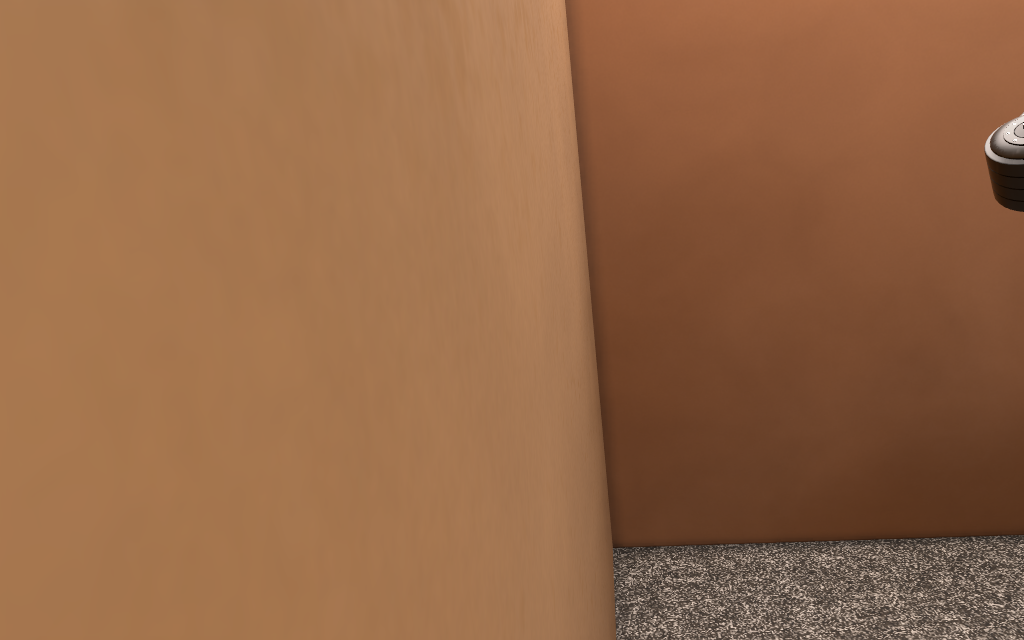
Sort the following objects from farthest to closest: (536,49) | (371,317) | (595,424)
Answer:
(595,424) > (536,49) > (371,317)

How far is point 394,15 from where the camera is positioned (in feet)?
0.64

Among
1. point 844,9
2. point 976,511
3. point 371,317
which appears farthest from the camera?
point 976,511

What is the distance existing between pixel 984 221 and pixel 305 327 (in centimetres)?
203.4

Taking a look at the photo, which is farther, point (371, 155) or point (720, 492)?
point (720, 492)

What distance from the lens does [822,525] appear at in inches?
79.24

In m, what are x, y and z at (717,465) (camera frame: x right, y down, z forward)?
(0.591, 0.419, 1.999)

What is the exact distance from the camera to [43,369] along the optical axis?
0.215 ft

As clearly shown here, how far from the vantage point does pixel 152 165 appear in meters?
0.08

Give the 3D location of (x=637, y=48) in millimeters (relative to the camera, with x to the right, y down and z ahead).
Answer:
(310, -670, 1715)

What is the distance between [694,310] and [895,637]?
91.4 centimetres

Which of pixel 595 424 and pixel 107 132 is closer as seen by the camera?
pixel 107 132

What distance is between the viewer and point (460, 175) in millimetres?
267

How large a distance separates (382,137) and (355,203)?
0.100 feet

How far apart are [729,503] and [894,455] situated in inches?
18.37

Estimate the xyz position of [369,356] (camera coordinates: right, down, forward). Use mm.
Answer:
(-31, 8, 152)

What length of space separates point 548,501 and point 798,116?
1546 mm

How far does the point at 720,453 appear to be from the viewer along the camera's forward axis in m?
1.99

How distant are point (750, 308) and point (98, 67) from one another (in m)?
1.91

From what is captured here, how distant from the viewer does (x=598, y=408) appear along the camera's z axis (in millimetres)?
1791

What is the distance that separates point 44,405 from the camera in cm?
6.5

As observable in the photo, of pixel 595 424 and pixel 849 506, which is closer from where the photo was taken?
pixel 595 424

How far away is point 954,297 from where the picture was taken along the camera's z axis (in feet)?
5.88
